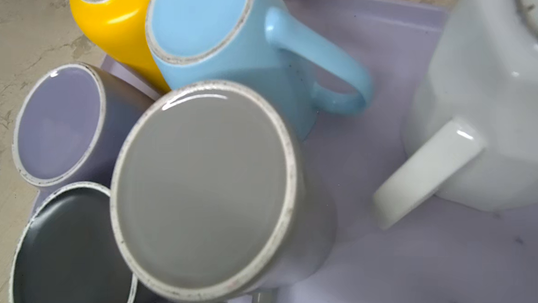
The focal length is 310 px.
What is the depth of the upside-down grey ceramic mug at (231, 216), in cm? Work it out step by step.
True size ≈ 6.8 cm
Opposite edges: (139, 278), (305, 168)
Apparent size = √((305 − 139)² + (278 − 168)²) = 199 px
Distance = focal length × true size ÷ apparent size = 310 × 6.8 ÷ 199 = 10.6 cm
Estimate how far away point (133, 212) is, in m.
0.118
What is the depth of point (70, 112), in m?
0.185
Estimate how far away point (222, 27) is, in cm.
13.3
